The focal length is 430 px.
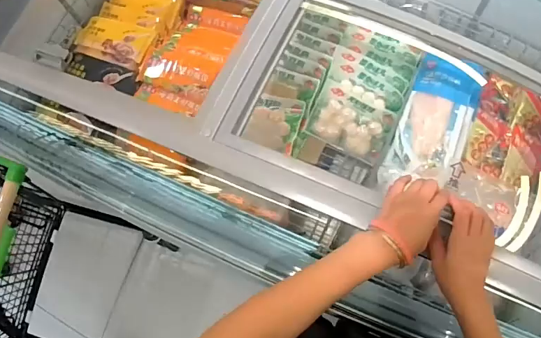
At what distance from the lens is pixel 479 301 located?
0.450m

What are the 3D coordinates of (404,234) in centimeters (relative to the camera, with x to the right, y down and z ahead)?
(15.3, 7.4, 47.4)

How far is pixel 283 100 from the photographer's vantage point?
1052 mm

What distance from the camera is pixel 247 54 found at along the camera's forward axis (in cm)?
66.8

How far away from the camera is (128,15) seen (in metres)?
1.142

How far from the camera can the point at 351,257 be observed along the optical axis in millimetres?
447

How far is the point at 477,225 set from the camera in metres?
0.495

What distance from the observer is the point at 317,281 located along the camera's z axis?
42.8 centimetres

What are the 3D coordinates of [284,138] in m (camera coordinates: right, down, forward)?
(0.033, -0.072, 1.012)

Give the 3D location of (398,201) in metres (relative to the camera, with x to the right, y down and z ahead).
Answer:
(0.153, 0.037, 0.499)

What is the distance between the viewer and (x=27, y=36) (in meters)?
0.964

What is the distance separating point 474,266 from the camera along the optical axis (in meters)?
0.476

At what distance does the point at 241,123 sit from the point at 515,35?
73.7cm
